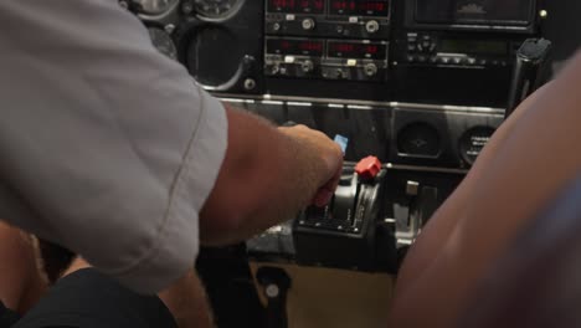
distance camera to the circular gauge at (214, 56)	1.6 m
